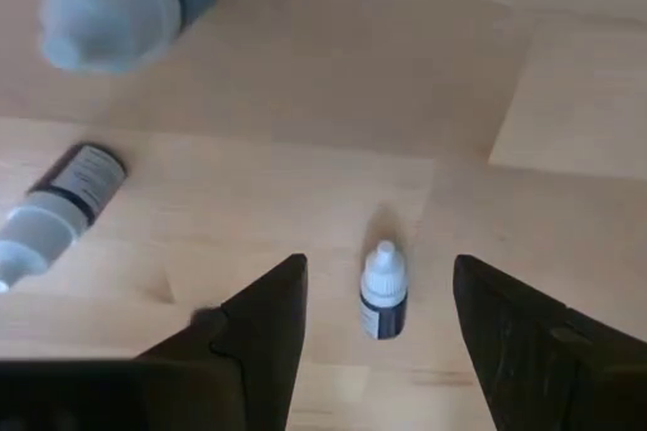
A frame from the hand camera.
For a viewer looking at a mirror reflection of this photo, which item sits on the right-hand side, the white-capped bottle seen at (x=384, y=280) or the white cap seen at (x=109, y=15)?
The white cap.
If this image were displayed mirrored, would the white cap seen at (x=109, y=15) show up on the left or right half?
Right.
